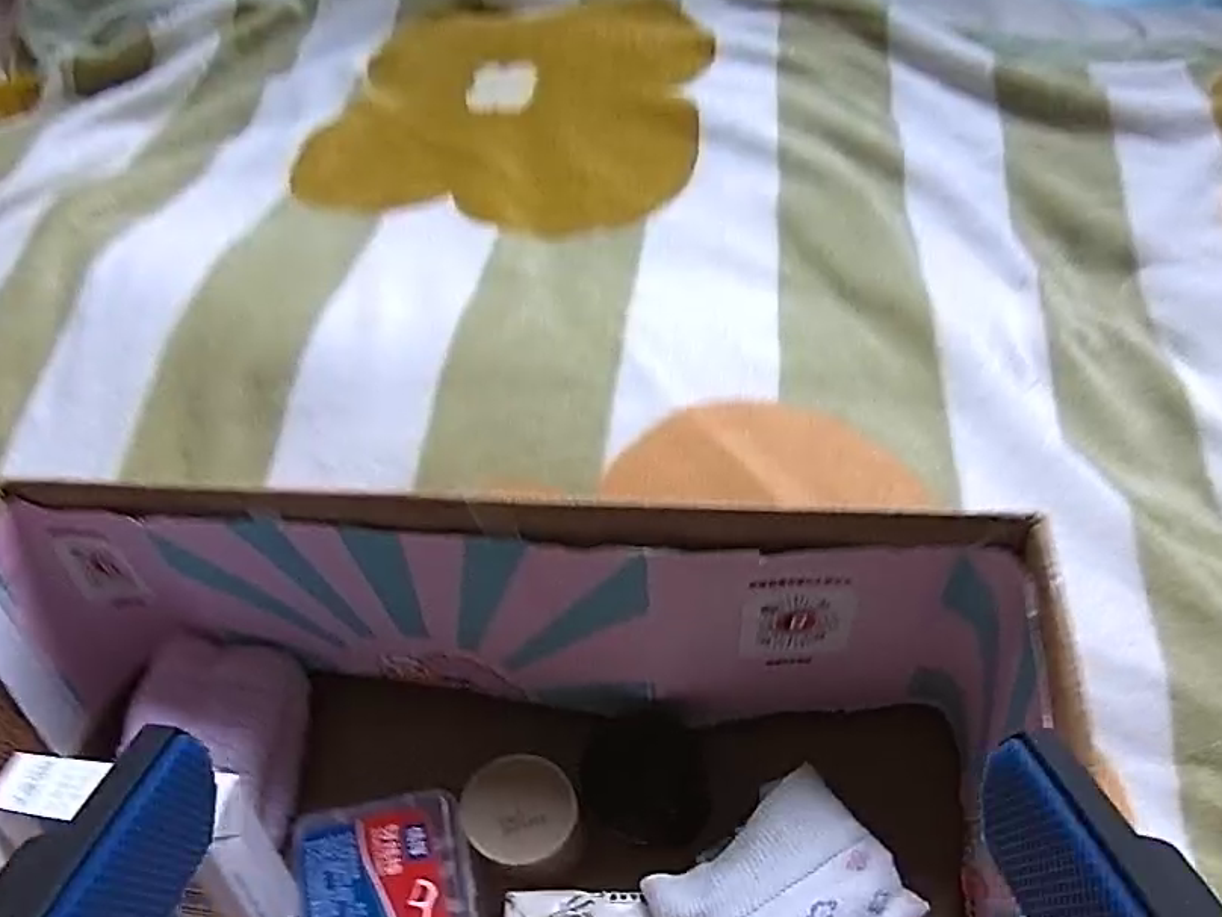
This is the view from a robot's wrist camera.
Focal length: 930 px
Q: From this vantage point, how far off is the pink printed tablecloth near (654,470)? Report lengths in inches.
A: No pink printed tablecloth in this image
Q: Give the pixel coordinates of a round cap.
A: (524,805)
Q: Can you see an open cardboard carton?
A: Yes
